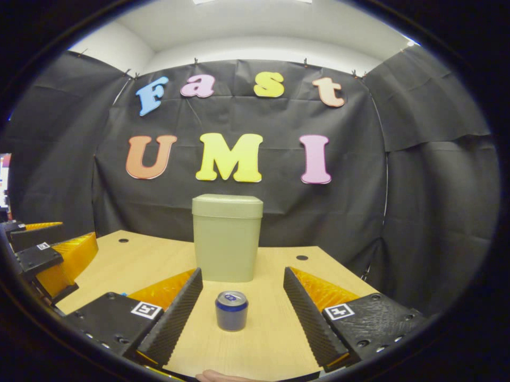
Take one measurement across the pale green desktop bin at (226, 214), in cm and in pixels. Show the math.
Actual span ≈ 18.3 cm
Opposite edges: (194, 236), (258, 240)
Span in pixels = √((258 - 194)² + (240 - 236)²) = 64 px
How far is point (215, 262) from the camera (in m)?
0.462
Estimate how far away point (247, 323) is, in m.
0.285
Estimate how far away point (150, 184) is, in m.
0.811
